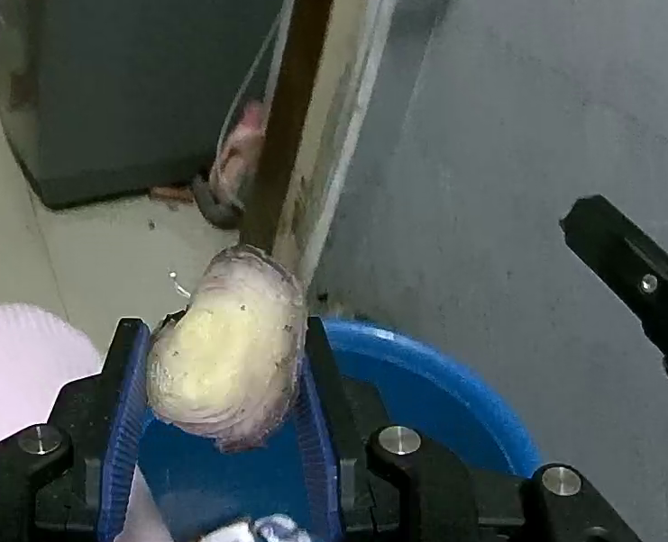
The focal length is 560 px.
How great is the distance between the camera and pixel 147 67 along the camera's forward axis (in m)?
0.918

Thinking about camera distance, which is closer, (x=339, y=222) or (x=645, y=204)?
(x=645, y=204)

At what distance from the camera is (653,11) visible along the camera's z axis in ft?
1.615

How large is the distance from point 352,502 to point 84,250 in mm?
1003

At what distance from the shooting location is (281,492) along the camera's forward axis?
1.602 ft

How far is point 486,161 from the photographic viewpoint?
0.736 metres

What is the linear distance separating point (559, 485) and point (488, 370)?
0.763m

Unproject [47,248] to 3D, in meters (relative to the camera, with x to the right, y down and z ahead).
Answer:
(-0.530, -0.033, 0.933)

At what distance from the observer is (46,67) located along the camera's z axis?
79.2cm

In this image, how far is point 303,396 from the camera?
0.348 feet

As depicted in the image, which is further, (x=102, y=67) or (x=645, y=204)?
(x=102, y=67)

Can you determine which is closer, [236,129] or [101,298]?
[101,298]

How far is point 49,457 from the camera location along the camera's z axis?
7.2 centimetres

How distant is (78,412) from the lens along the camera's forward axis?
85 millimetres

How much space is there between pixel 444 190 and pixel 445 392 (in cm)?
47.4

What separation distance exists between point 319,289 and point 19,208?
2.059 feet

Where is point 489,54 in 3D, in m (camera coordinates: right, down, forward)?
(0.221, -0.279, 0.686)

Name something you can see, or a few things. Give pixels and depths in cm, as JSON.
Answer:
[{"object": "blue bin", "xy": [444, 389], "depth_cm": 38.9}]
